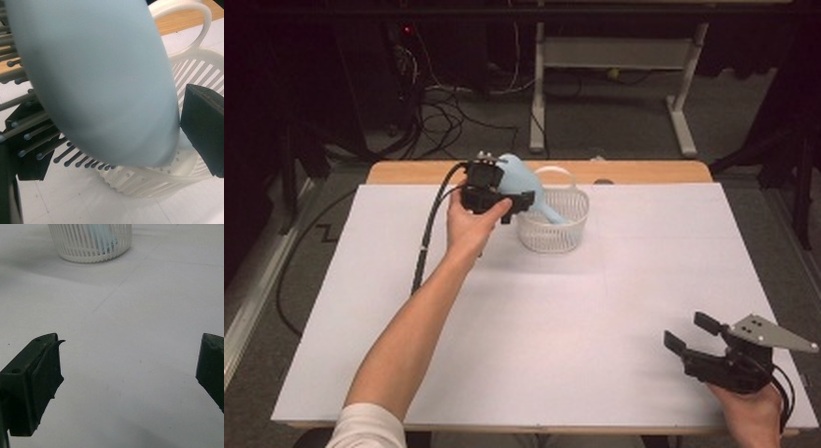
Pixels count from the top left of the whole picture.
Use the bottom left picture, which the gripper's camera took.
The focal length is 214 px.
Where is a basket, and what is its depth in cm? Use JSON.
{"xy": [90, 241], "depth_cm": 29.0}
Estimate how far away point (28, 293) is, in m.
0.28
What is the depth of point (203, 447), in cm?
12.2
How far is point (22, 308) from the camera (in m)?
0.26
